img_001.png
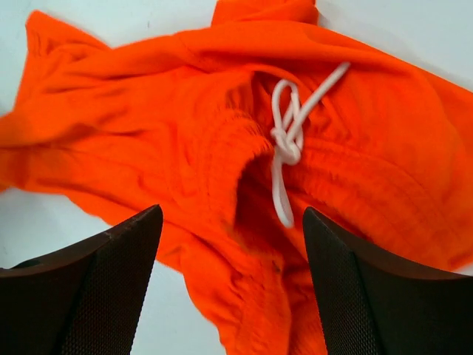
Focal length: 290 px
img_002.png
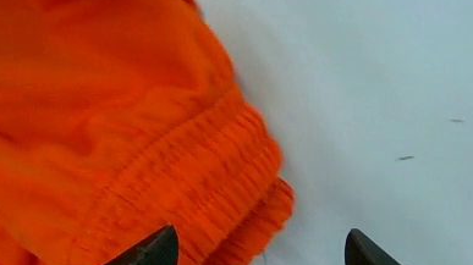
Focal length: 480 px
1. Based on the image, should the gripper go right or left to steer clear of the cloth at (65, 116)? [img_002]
Right.
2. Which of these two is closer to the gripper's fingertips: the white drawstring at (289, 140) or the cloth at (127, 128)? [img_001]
The white drawstring.
